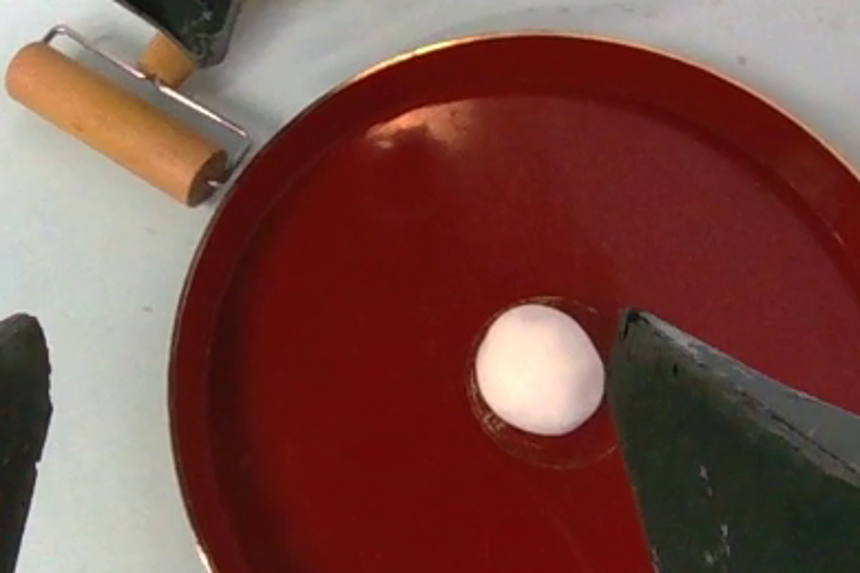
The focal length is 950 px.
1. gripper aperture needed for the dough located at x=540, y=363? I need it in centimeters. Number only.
5.0
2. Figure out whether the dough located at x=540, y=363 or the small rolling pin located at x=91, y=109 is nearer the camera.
dough
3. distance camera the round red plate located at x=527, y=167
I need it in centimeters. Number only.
42.2
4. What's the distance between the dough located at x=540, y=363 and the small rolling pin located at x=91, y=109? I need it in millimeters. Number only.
218
